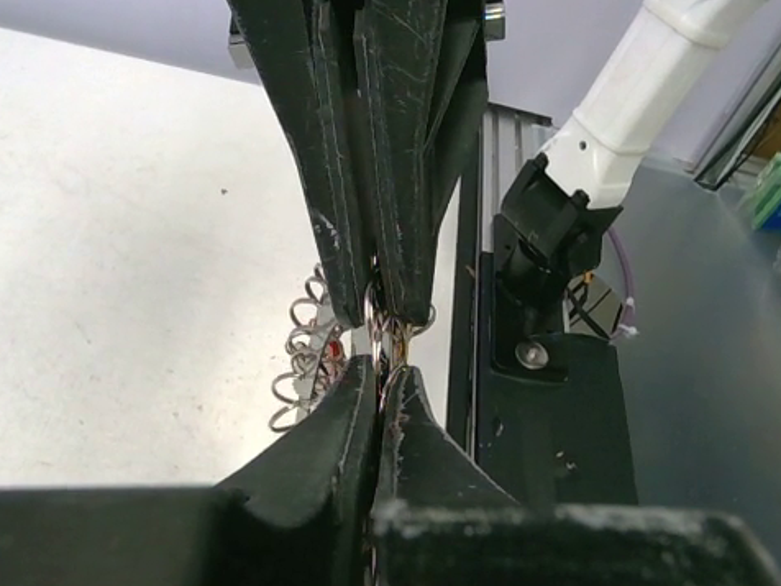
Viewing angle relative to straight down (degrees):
41°
